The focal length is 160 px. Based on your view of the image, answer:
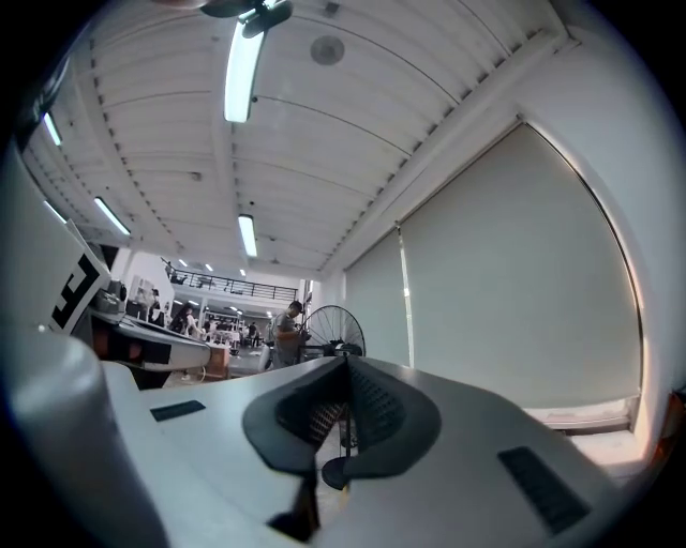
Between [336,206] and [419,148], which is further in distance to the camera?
[336,206]

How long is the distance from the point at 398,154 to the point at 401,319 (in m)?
1.977

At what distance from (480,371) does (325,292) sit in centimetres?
378.9

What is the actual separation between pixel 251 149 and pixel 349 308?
3.087 metres

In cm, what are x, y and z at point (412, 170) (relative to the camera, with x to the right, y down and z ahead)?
(73.7, -115.4, 160.1)

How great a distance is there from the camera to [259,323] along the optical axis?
454.6cm

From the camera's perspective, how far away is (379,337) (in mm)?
2219

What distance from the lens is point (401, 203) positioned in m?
1.965

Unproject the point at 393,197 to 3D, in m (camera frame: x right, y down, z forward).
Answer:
(0.614, -0.982, 1.982)

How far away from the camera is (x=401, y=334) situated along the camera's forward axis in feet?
6.034

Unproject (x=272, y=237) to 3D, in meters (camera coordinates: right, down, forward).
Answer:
(-1.559, -0.737, 3.201)

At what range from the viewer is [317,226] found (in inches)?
114.95

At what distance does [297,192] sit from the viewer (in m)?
2.161

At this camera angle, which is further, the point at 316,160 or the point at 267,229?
the point at 267,229

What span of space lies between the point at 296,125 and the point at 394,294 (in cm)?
228.9

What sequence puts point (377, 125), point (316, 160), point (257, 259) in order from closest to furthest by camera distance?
point (377, 125) < point (316, 160) < point (257, 259)

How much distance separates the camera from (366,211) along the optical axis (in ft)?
8.296

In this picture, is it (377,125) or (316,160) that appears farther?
(316,160)

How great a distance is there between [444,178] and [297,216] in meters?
2.256

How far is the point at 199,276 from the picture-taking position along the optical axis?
4.352 meters

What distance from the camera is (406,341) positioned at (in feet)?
5.678

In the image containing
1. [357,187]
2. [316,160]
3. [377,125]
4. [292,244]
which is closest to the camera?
[377,125]

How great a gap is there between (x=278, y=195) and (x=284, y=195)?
3.96 inches
